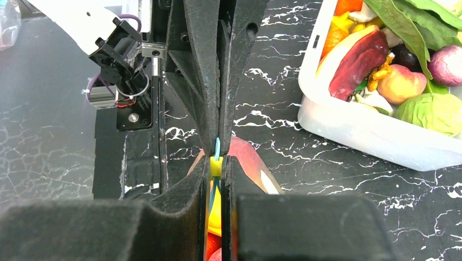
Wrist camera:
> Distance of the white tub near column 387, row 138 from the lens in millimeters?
340
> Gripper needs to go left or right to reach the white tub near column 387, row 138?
right
